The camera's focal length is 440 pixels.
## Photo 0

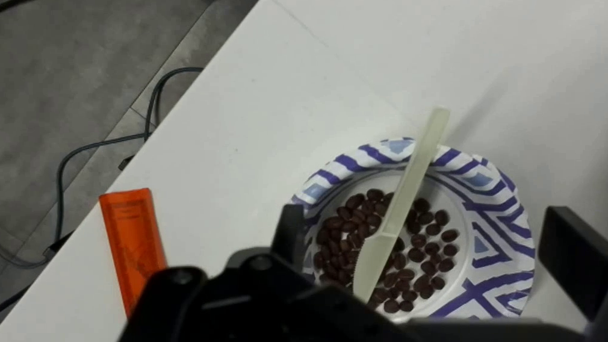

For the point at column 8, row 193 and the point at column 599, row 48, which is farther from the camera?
point at column 8, row 193
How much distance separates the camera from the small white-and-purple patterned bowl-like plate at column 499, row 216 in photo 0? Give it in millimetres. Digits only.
239
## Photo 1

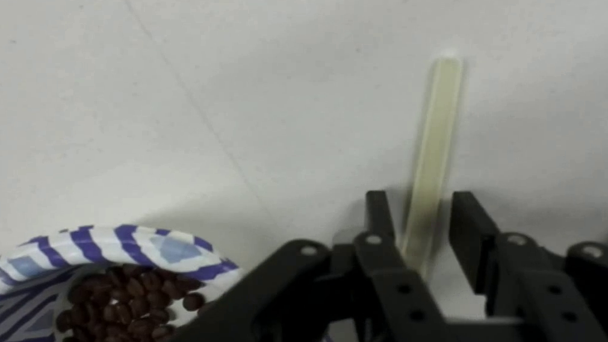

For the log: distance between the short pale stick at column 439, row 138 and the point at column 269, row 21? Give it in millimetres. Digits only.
73
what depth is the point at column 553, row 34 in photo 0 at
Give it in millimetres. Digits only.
252
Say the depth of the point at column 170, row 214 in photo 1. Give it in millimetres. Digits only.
183
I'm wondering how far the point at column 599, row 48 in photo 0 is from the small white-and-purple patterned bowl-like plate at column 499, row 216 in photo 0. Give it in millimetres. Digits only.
121
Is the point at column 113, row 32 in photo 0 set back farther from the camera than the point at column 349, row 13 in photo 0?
Yes
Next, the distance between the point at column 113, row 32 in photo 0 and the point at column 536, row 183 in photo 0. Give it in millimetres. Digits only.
1072
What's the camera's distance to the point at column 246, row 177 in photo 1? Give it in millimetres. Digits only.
174
